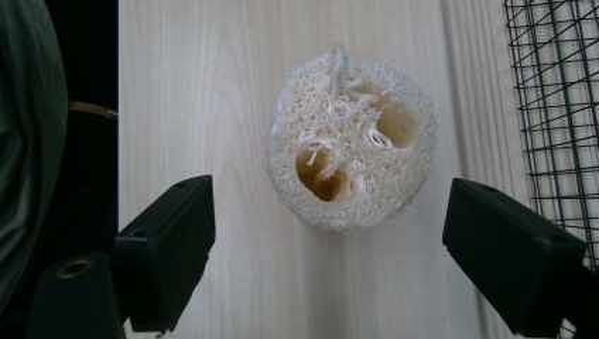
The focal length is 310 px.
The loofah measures 56 millimeters across.
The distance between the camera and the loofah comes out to 106 millimeters.
